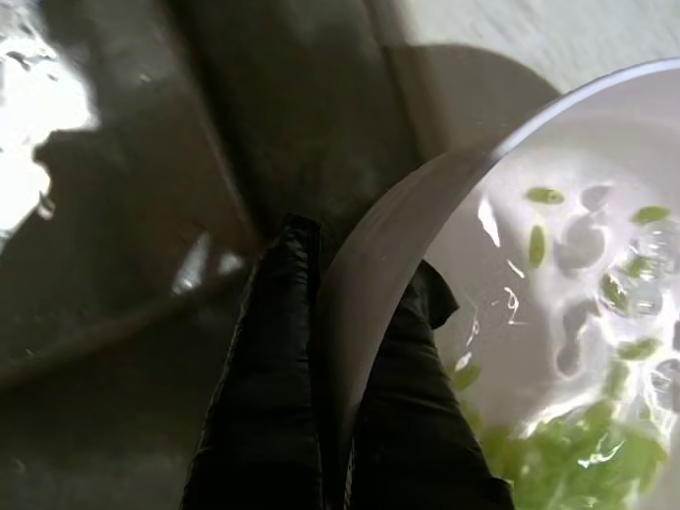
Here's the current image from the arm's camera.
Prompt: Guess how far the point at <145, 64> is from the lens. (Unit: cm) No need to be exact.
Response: 35 cm

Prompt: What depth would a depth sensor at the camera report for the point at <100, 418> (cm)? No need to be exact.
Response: 37 cm

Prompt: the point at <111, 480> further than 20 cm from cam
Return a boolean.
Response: True

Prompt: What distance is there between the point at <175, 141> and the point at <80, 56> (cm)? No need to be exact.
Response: 7 cm

